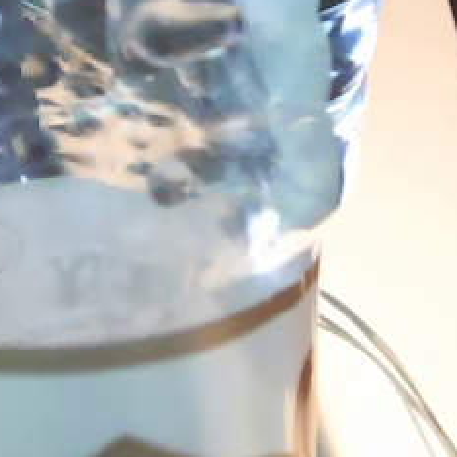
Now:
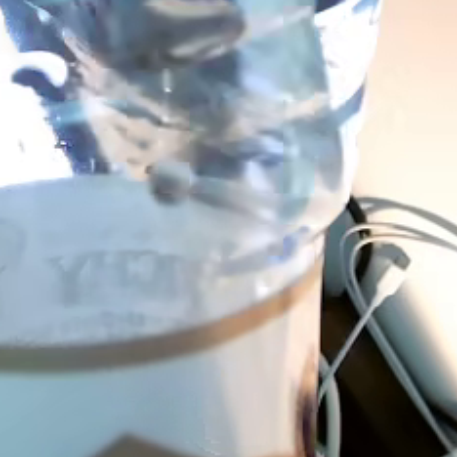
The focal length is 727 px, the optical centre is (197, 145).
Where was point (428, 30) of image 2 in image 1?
[368, 124]
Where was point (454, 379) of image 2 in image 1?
out of view
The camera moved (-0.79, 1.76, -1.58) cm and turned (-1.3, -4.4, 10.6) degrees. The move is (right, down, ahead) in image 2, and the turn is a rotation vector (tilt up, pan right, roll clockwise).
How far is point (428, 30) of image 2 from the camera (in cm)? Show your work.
Match in image 1: (368, 124)
Lens distortion: small
Without the rotation = (368, 124) rotated by (1.3, 4.4, -10.6) degrees = (420, 70)
Disparity in y = 70 - 30 = 40 px
Pixels from centre = 70 - 145 = -75 px
Depth = (focal length * move down - pixels from centre * move ahead) / disparity = (727 * 1.76 - (-75) * (-1.58)) / 40 = (1279.52 - 118.5) / 40 = 1161.02 / 40 = 29.0 cm
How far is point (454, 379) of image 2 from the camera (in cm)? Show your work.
Match in image 1: out of view, so can't triangulate
Depth by eye: about 41.4 cm
